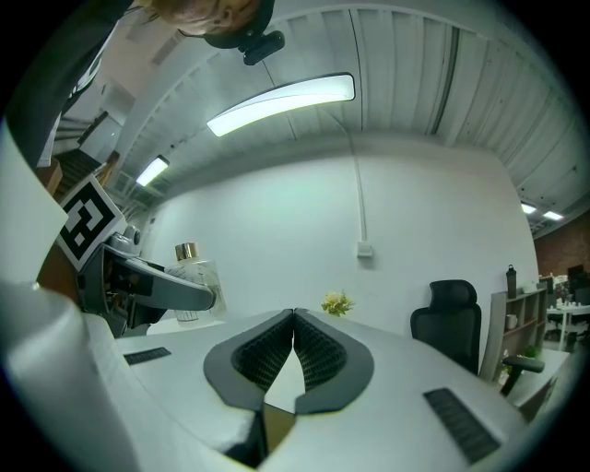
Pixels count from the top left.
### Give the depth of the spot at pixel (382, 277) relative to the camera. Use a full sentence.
Relative to the camera, the spot at pixel (382, 277) sits at a depth of 28.1 in.

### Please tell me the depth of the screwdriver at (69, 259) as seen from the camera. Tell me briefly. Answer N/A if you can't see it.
N/A

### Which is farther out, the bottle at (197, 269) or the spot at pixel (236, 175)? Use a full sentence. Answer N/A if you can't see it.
From the camera's viewpoint, the farther of the bottle at (197, 269) and the spot at pixel (236, 175) is the spot at pixel (236, 175).

